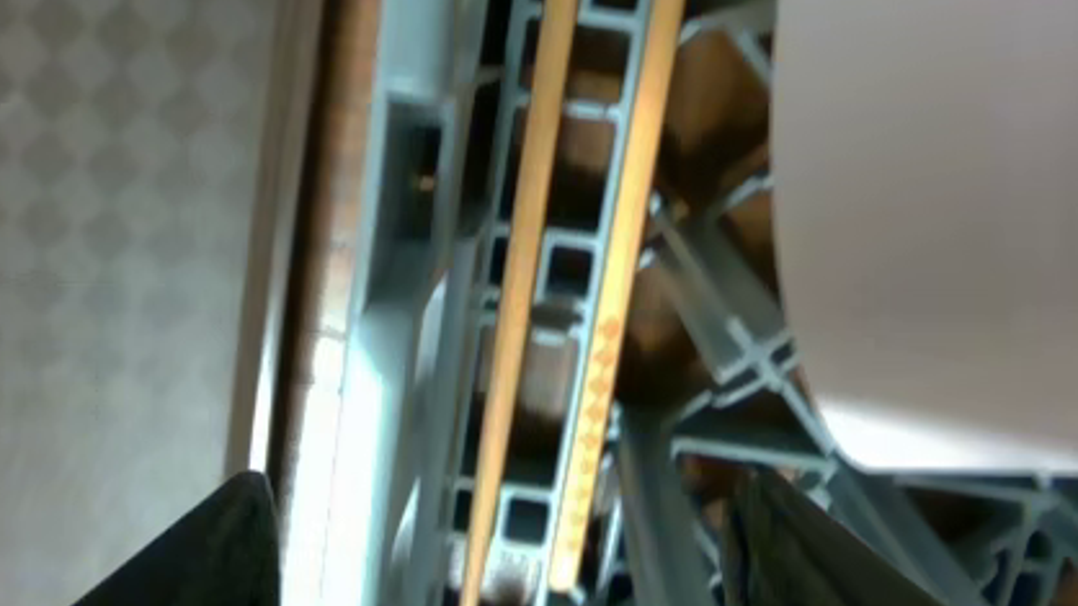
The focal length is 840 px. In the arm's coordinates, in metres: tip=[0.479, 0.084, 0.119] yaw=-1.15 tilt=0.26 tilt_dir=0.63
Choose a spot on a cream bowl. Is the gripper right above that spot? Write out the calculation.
Cream bowl: at (1035, 109)
Where the gripper would land: (514, 302)
Gap right in the image ≈ 0.060 m
Gap up in the image ≈ 0.048 m
Image right, in the arm's axes = (cos(yaw), sin(yaw)) = (cos(-1.15), sin(-1.15)) = (0.408, -0.913)
Image up, in the arm's axes = (-sin(yaw), cos(yaw)) = (0.913, 0.408)
Move = gap right * image right + gap up * image up = 0.060 * (0.408, -0.913) + 0.048 * (0.913, 0.408) = (0.068, -0.035) m
Target = tip + move = (0.479, 0.084) + (0.068, -0.035) = (0.547, 0.049) m
Distance to move = sqrt(0.068^2 + (-0.035)^2) = 0.076 m
Lined up (within 0.02 m)? 0.076 >= 0.02, so no
